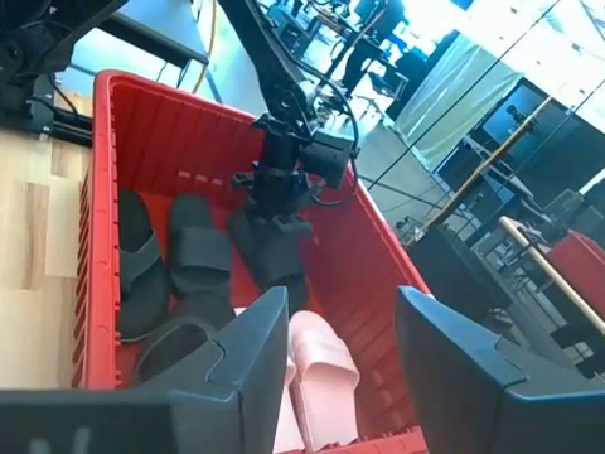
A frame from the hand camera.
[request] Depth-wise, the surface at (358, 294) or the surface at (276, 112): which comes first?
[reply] The surface at (276, 112)
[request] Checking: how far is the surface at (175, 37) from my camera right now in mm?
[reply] 1018 mm
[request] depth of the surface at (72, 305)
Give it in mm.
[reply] 521 mm
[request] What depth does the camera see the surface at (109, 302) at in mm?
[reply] 322 mm
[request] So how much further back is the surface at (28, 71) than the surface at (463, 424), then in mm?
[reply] 558 mm
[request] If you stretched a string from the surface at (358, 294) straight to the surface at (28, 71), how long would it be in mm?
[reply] 622 mm
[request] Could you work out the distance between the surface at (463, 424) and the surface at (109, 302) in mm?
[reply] 310 mm
